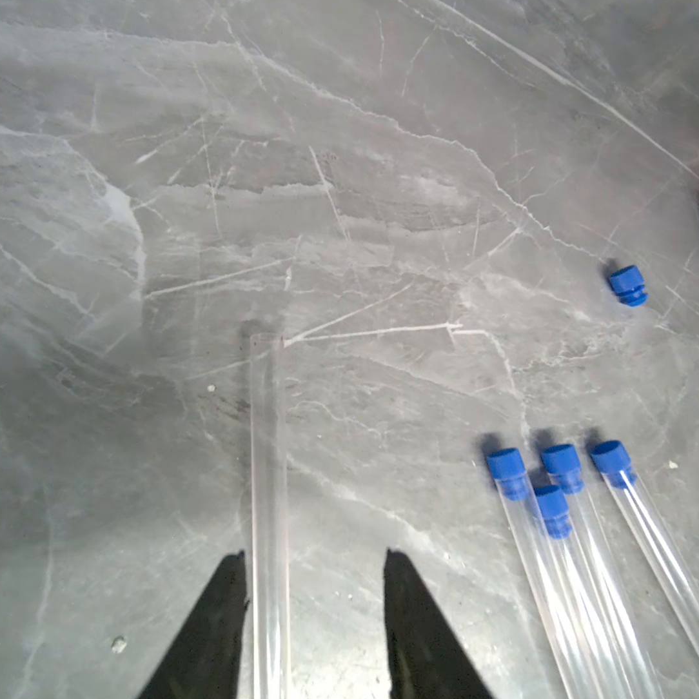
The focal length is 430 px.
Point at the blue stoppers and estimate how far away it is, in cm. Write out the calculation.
Position in the image: (562, 464)
Edge pixels: (556, 446), (572, 493)
Apparent size = sqrt((572 - 556)^2 + (493 - 446)^2) = 50 px
True size ≈ 2.3 cm
Depth = focal length * true size / apparent size = 430 * 2.3 / 50 = 19.8 cm
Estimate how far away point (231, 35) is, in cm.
23.4
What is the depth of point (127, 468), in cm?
17.5
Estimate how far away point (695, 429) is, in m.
0.25
